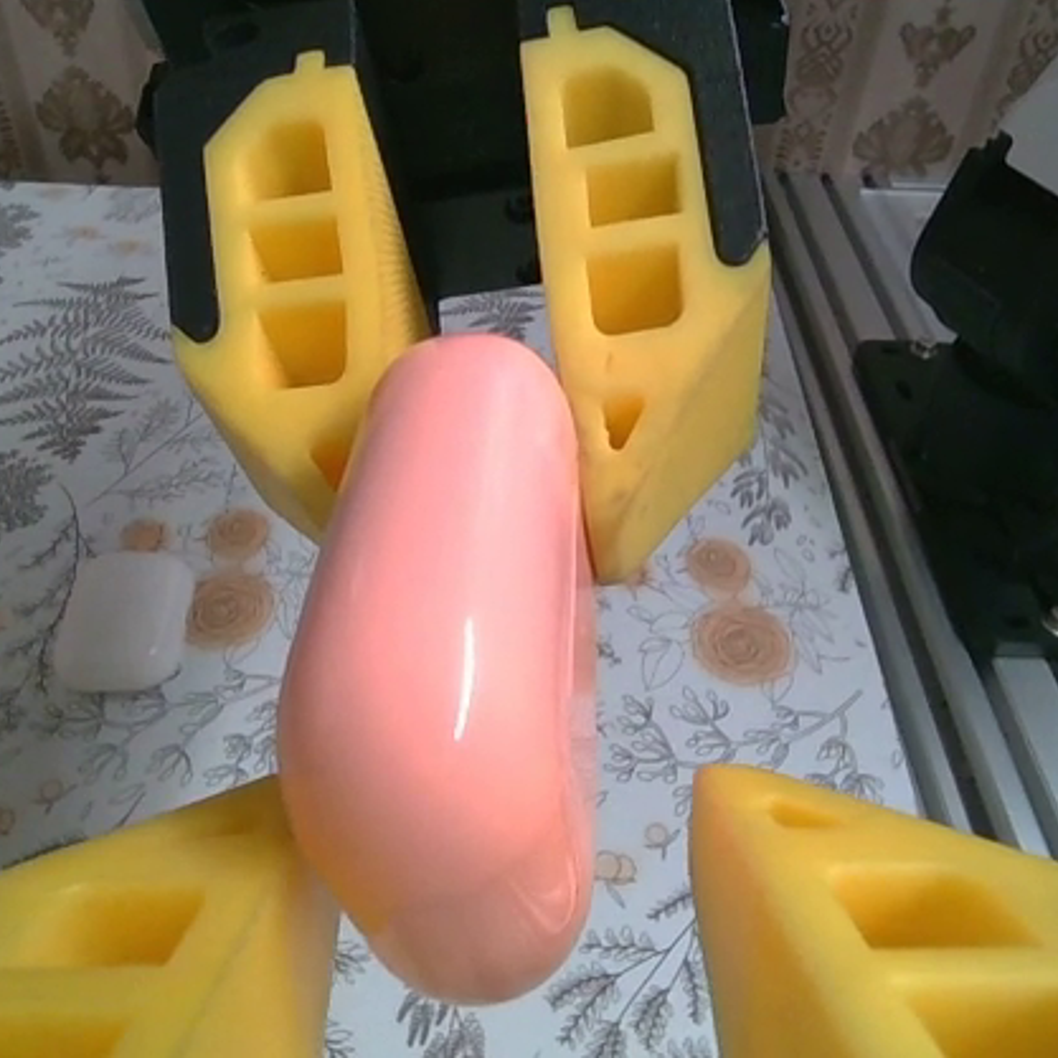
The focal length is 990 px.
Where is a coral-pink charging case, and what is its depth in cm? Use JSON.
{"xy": [435, 734], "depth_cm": 6.6}
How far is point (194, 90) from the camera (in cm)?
12.5
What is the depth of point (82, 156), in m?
0.698
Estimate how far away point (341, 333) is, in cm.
11.7
